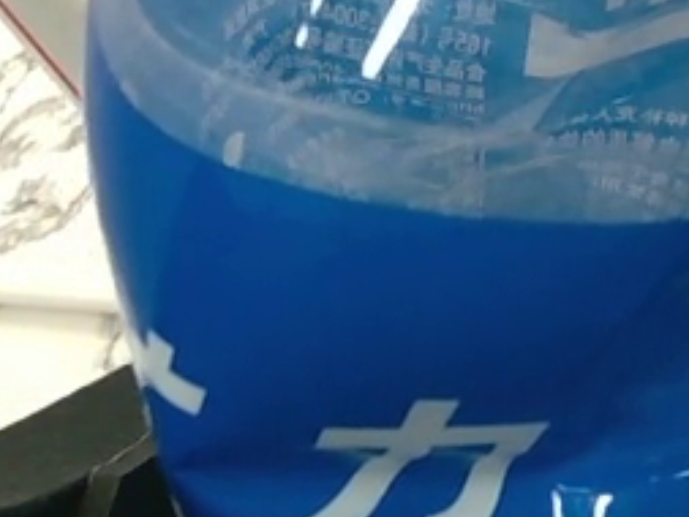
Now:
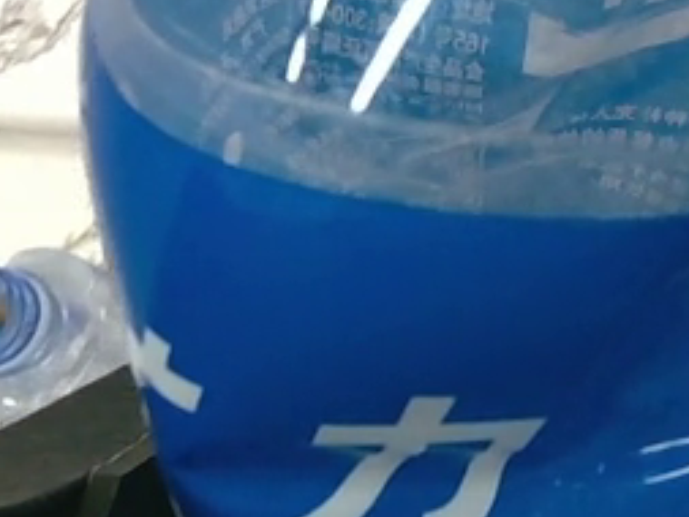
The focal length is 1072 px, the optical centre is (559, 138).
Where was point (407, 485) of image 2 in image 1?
on the gripper
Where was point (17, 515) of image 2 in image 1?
on the gripper
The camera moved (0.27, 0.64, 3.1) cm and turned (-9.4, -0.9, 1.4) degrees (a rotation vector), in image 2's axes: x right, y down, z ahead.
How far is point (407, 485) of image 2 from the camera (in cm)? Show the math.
Same point in image 1: it moves with the camera, so can't triangulate
Depth ~ 4.8 cm
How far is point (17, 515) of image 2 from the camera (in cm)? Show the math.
Same point in image 1: it moves with the camera, so can't triangulate
Depth ~ 6.1 cm
